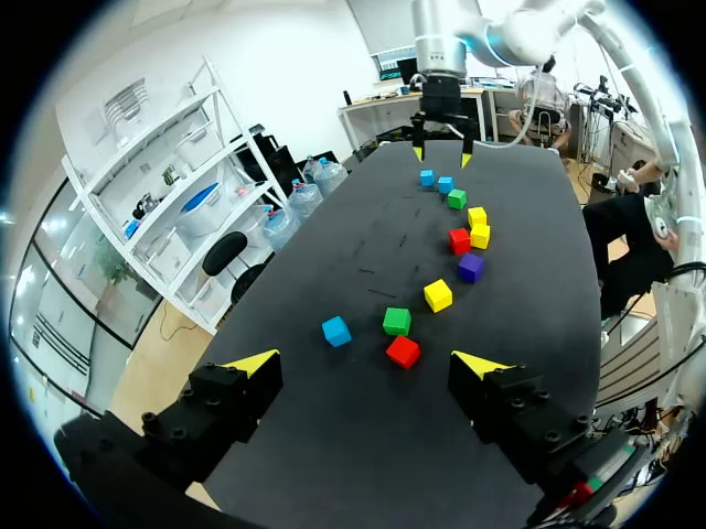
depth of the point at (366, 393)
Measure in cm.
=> 27.6
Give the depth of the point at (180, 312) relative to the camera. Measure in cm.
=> 191.6
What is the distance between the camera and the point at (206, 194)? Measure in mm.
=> 1244
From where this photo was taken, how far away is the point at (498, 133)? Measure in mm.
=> 2017
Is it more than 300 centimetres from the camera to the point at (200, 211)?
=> nope
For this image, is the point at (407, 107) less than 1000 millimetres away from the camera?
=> nope
